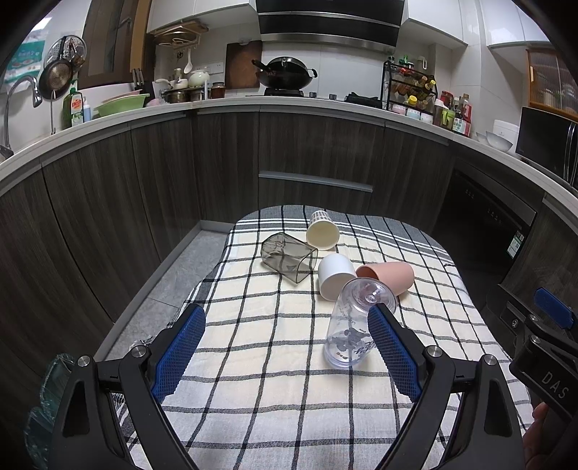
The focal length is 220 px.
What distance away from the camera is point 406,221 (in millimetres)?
1111

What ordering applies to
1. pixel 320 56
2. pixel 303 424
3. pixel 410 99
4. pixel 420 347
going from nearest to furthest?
1. pixel 420 347
2. pixel 303 424
3. pixel 410 99
4. pixel 320 56

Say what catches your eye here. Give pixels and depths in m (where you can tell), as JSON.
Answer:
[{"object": "white cup", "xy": [336, 277], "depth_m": 0.351}, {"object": "pink cup", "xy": [388, 277], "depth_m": 0.345}, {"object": "smoky square cup", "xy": [287, 257], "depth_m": 0.396}, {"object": "checked cloth", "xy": [275, 344], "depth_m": 0.306}, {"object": "cream cup", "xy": [322, 231], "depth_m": 0.486}, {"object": "clear printed cup", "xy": [352, 325]}]

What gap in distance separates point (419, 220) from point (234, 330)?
1.158 m

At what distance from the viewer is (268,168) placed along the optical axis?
3.590ft

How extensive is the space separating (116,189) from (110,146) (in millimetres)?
166

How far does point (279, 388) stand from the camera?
0.248 m

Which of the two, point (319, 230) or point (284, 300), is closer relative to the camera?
point (284, 300)

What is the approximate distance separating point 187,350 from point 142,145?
3.067 feet

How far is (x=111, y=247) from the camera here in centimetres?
64.5

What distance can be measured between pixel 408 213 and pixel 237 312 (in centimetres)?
108.3

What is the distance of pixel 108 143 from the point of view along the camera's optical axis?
514mm

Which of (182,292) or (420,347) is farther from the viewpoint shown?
(182,292)

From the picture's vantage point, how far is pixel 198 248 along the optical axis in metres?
1.270

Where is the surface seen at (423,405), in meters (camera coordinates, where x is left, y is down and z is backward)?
(-0.041, 0.048, -0.044)

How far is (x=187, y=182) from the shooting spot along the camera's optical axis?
1.113m

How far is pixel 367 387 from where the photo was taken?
0.247m

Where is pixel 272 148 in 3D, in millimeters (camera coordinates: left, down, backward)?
(72, -485, -1029)
